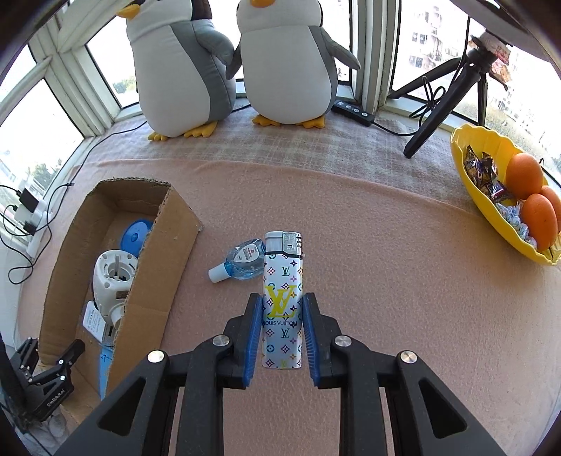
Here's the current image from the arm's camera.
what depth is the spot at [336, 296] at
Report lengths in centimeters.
~16.9 cm.
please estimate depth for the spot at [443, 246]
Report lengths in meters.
~0.172 m.
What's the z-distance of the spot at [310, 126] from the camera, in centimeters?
~26.5 cm.
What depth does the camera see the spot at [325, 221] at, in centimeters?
~20.0 cm.
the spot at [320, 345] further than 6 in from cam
Nope.
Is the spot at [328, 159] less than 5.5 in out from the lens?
Nope.
